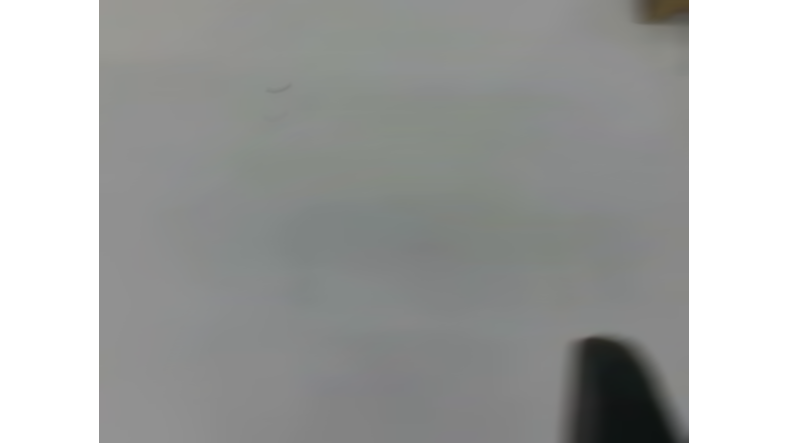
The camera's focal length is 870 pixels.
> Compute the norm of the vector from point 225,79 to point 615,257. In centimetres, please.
Approximately 26.3 cm.
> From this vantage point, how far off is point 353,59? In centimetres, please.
Approximately 56.0 cm.
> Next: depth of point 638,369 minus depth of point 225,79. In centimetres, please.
Approximately -44.1 cm.
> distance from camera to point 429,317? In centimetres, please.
Approximately 48.9 cm.
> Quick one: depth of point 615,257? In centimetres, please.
Approximately 50.2 cm.
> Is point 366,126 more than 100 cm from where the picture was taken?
No.
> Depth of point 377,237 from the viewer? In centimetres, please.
Approximately 50.9 cm.
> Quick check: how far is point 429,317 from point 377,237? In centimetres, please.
Approximately 5.7 cm.
